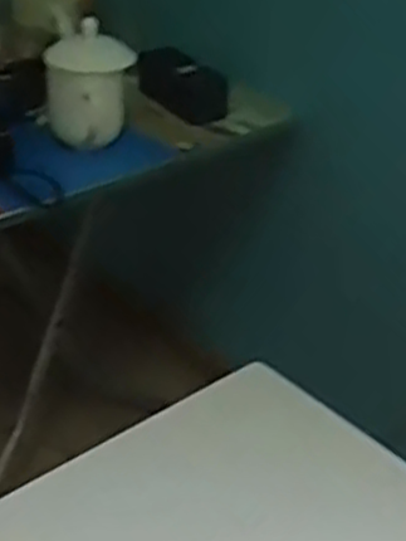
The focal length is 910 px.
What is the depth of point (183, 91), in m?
1.083
